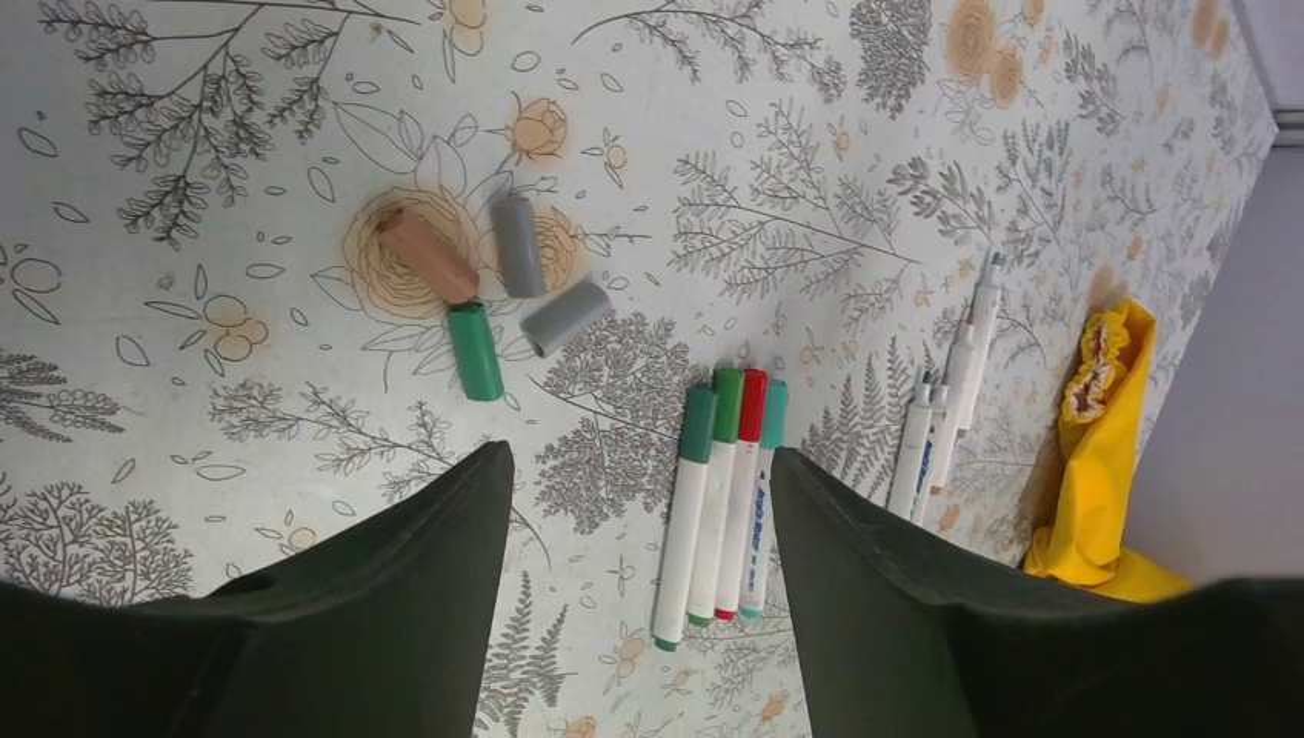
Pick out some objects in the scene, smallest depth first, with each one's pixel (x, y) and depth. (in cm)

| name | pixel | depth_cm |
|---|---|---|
| brown marker cap | [414, 243] | 18.6 |
| gray marker cap | [512, 219] | 20.3 |
| green marker cap | [472, 339] | 20.4 |
| gray marker cap | [548, 329] | 21.9 |
| green marker cap | [700, 412] | 27.0 |
| white marker | [695, 437] | 27.1 |
| green marker cap | [728, 383] | 27.5 |
| white marker | [728, 383] | 27.5 |
| white marker | [743, 482] | 28.8 |
| green marker cap | [777, 397] | 29.3 |
| white marker | [760, 541] | 31.4 |
| white marker | [917, 426] | 37.1 |
| white marker | [940, 394] | 37.9 |
| white marker | [984, 308] | 38.0 |
| white marker | [961, 351] | 38.2 |
| yellow fabric pouch | [1103, 406] | 48.6 |

